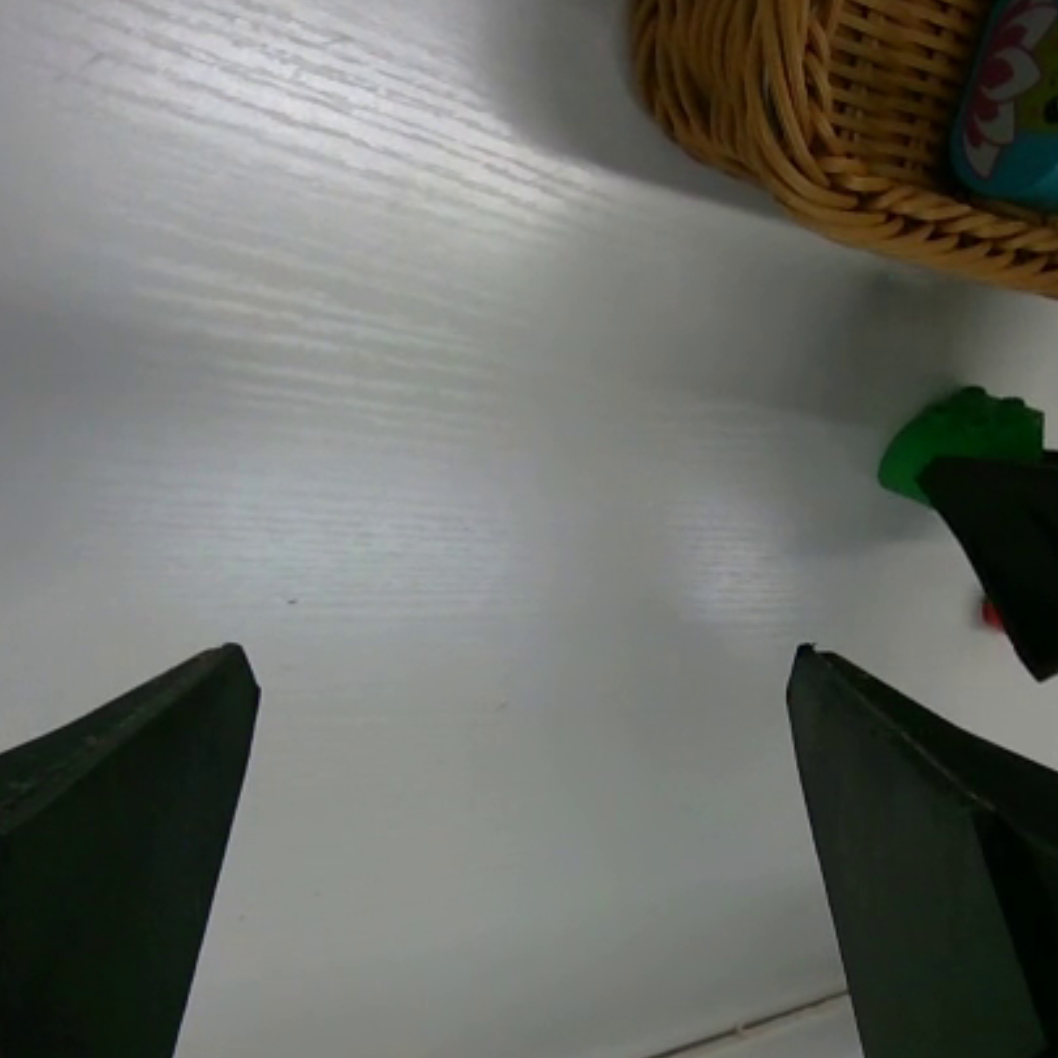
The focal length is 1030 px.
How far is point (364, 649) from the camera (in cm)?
27.4
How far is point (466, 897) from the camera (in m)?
0.34
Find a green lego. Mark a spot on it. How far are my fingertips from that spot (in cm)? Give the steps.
Where the fingertips would meet: pixel (517, 669), depth ≈ 14.9 cm
Green lego: pixel (975, 424), depth ≈ 34.7 cm
Forward = object depth − fingertip depth = 34.7 − 14.9 = 19.8 cm
Right of the fingertips ≈ 14.7 cm
Down from the fingertips ≈ -5.8 cm
Distance = √(forward² + right² + down²) = √(19.8² + 14.7² + (-5.8)²) = 25.3 cm
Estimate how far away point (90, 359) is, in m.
0.20
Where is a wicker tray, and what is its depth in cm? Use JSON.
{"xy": [805, 43], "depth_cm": 18.9}
